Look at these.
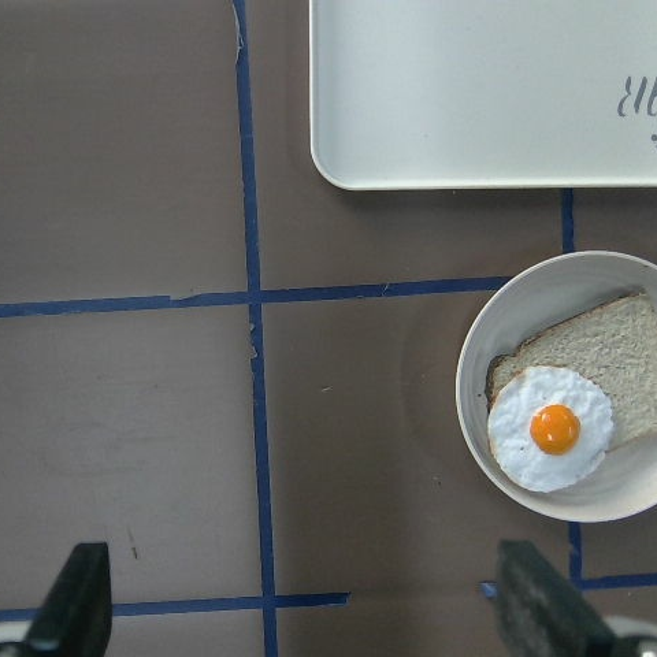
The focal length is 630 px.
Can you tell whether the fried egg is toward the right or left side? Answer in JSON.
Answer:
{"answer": "right"}
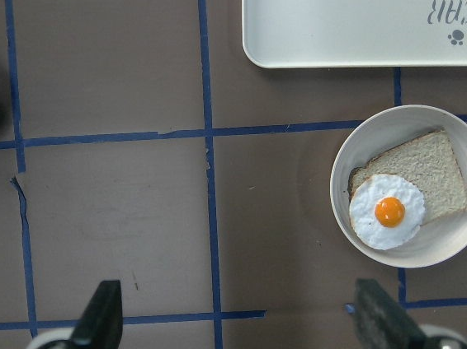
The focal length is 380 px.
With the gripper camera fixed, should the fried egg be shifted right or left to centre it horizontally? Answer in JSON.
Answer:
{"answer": "left"}
